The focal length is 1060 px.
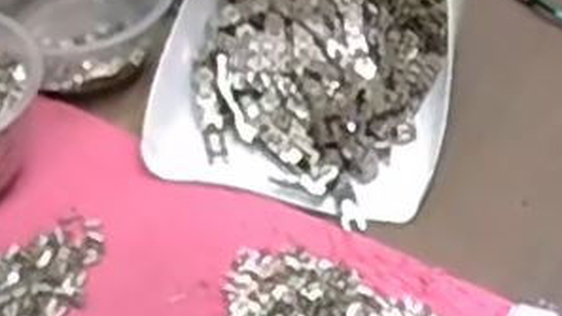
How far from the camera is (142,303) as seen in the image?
493 millimetres

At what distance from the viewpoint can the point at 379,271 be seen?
0.494 m

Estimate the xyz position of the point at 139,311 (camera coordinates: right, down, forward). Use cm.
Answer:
(-6.2, 6.8, 49.1)

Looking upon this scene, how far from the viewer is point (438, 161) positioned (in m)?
0.554

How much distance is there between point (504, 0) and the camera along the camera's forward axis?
65.8 cm

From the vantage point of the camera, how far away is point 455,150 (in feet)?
1.842

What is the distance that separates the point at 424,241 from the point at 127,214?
0.472ft

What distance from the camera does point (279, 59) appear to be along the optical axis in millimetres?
567

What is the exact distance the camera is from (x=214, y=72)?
571 mm

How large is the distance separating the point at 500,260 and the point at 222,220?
0.137 meters

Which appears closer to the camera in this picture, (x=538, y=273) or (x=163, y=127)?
(x=538, y=273)

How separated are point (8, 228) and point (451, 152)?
0.223 metres

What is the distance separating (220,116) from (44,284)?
0.418 ft

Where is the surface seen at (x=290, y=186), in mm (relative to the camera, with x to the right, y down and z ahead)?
(5, 14, 539)

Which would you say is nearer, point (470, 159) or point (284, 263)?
point (284, 263)

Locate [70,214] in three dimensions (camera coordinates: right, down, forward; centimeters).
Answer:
(-9.9, 2.7, 52.7)

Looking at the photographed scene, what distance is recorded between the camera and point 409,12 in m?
0.605

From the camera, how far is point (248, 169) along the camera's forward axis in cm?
54.8

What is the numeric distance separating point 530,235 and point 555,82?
129 millimetres

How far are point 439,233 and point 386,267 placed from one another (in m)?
0.041

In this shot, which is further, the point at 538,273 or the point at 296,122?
the point at 296,122
